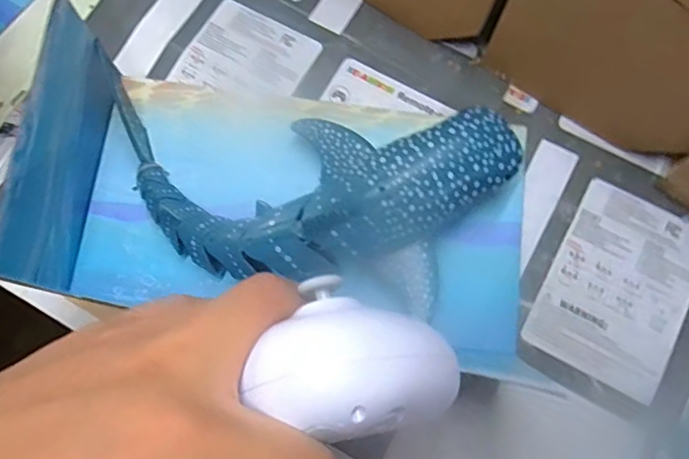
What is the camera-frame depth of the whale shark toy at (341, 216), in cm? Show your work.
Opposite edges: (121, 123), (522, 150)
Actual size across the view ≈ 23.6 cm
Size in the image = √((522 − 121)² + (150 − 123)²) = 402 px
Focal length ≈ 570 px
Depth = focal length × actual size ÷ size in the image = 570 × 23.6 ÷ 402 = 33.5 cm
